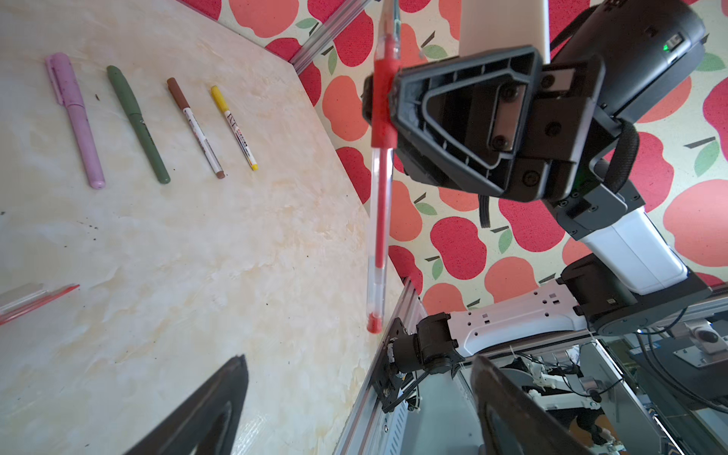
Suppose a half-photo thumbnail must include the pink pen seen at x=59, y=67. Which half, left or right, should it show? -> left
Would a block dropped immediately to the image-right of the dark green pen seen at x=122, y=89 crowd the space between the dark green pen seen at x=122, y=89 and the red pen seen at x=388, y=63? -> yes
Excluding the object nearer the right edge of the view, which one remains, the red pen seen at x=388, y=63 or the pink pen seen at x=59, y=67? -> the pink pen
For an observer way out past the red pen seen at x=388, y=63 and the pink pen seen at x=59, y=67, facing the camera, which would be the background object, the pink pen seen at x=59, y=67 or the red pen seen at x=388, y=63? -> the red pen
